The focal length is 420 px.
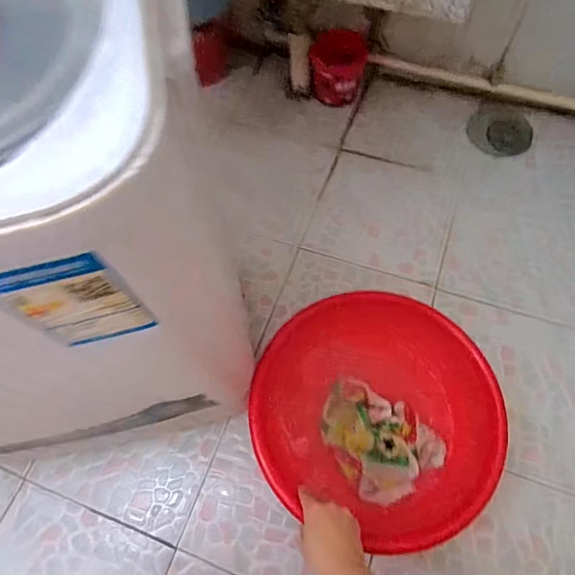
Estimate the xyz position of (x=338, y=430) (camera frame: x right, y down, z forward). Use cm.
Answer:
(8.7, 24.5, 71.4)

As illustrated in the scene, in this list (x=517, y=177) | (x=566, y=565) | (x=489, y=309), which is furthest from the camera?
(x=517, y=177)

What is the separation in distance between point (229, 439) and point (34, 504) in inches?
13.08

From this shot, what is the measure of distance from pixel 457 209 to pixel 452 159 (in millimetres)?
131

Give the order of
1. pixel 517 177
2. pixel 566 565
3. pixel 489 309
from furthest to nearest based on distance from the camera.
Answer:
pixel 517 177 > pixel 489 309 > pixel 566 565

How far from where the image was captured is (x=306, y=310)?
71.3cm

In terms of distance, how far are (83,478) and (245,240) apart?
525 millimetres

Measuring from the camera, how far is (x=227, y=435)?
2.415 ft

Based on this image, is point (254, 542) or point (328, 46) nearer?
point (254, 542)

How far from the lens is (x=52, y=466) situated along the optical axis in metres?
0.72

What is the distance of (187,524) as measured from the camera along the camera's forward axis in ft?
2.23

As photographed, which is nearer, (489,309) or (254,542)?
(254,542)

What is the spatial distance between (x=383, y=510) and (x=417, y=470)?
0.10 meters

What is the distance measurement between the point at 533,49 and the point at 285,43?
0.56 m

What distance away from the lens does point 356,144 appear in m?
1.01

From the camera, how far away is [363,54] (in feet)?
3.31

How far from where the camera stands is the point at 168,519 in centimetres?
68.2

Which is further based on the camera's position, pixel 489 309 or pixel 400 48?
pixel 400 48

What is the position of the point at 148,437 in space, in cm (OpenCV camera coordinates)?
(-24.3, 26.4, 73.4)

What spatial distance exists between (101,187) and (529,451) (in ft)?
2.59

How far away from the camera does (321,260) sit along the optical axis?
89.2cm

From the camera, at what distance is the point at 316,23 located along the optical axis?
96.6cm

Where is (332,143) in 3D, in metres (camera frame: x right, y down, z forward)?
(0.107, -0.347, 1.007)
